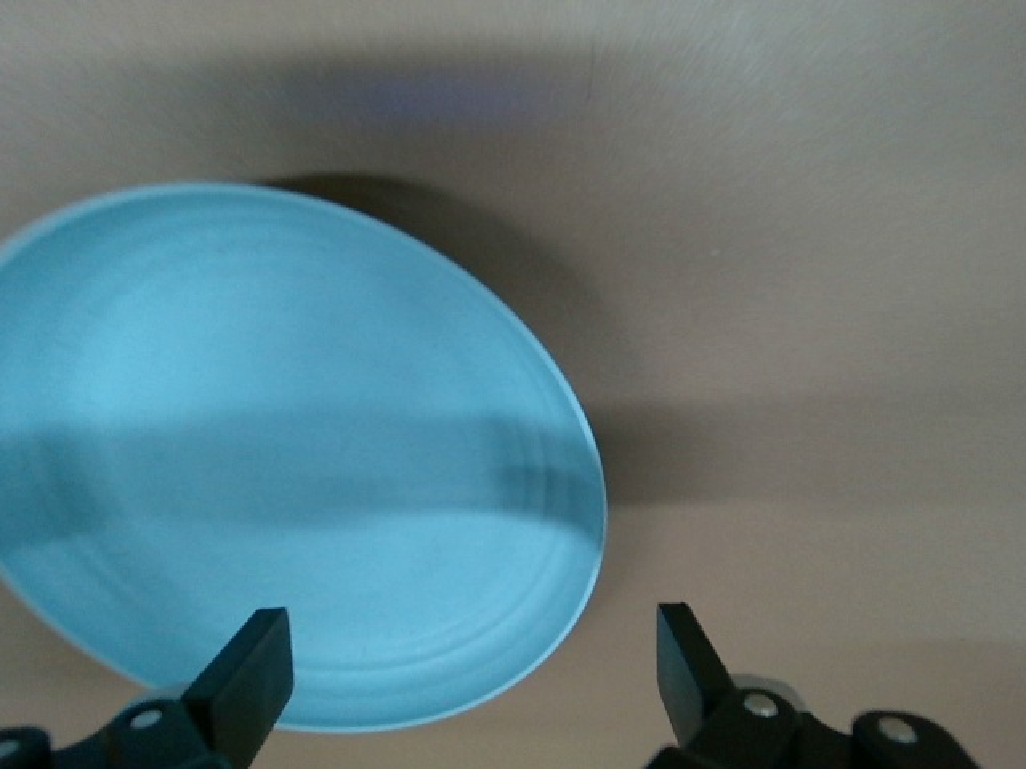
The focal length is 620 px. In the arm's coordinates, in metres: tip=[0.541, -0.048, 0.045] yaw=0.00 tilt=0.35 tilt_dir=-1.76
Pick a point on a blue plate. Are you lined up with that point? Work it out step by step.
Blue plate: pixel (268, 404)
Spot straight below the gripper: (492, 505)
Offset right in the picture ≈ -0.069 m
Offset up in the picture ≈ 0.036 m
Picture right, in the arm's axes = (cos(yaw), sin(yaw)) = (cos(0.00), sin(0.00)) = (1.000, 0.000)
Picture up, in the arm's axes = (-sin(yaw), cos(yaw)) = (0.000, 1.000)
Move = offset right × picture right + offset up × picture up = -0.069 × (1.000, 0.000) + 0.036 × (0.000, 1.000) = (-0.069, 0.036) m
Goal = tip + move = (0.541, -0.048) + (-0.069, 0.036) = (0.472, -0.012) m
Distance to move = √((-0.069)² + 0.036²) = 0.078 m
Lined up (within 0.02 m)? 0.078 ≥ 0.02, so no
